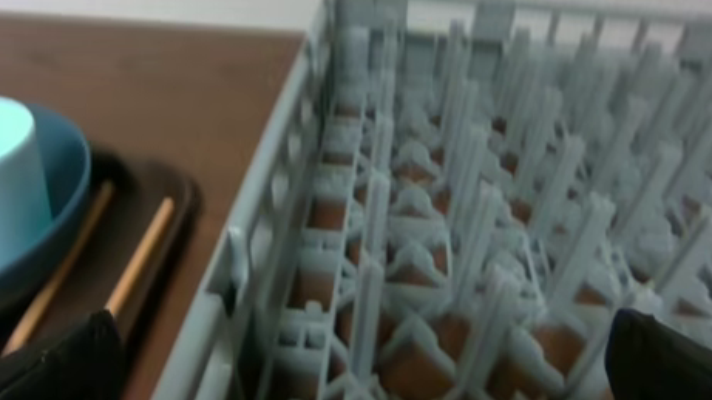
| true distance the point at column 104, row 11 to the point at column 601, row 179 (cm) | 55.1 |
| true distance the point at column 539, row 243 to the point at column 230, row 61 (cm) | 35.5 |
| true distance the point at column 247, row 385 to the point at column 495, row 297 (cm) | 12.1 |
| the point at column 230, row 61 depth (cm) | 51.1 |
| depth to the point at column 601, row 179 (cm) | 35.5 |
| extra depth of the point at column 583, row 22 over the point at column 495, row 297 (cm) | 26.7 |
